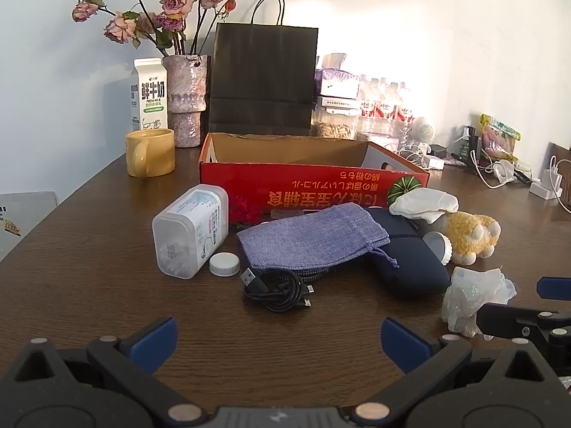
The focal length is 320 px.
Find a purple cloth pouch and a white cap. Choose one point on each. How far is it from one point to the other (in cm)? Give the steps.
Purple cloth pouch: at (312, 239), depth ≈ 32.6 cm
White cap: at (224, 264), depth ≈ 29.7 cm
Difference in the image plane ≈ 8.8 cm
Depth difference = 32.6 − 29.7 = 2.9 cm
Total distance = √(difference in the image plane² + depth difference²) = √(8.8² + 2.9²) = 9.3 cm
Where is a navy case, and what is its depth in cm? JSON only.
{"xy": [406, 263], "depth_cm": 28.6}
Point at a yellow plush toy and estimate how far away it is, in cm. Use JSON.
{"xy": [473, 235], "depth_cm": 31.4}
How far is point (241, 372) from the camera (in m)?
0.202
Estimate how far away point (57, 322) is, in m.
0.216
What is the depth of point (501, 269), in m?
0.342
